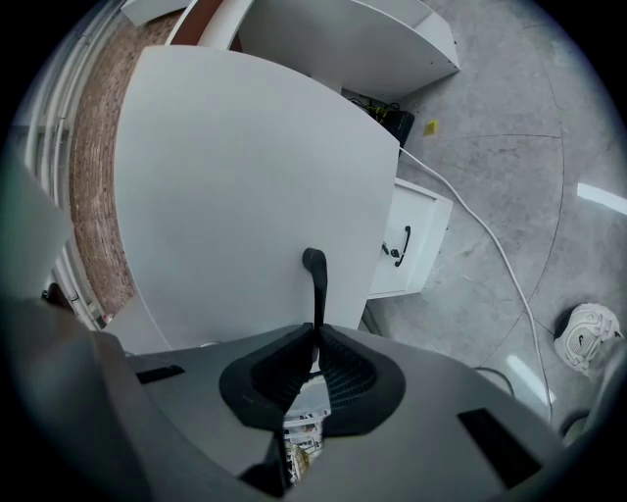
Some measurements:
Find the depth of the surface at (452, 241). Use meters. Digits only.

0.370

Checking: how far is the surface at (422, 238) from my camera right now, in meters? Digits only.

0.387

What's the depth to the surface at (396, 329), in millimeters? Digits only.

592

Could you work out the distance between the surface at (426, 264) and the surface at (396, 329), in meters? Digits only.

0.355

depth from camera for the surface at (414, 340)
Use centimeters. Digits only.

48.1

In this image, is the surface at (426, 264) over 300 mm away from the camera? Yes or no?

yes

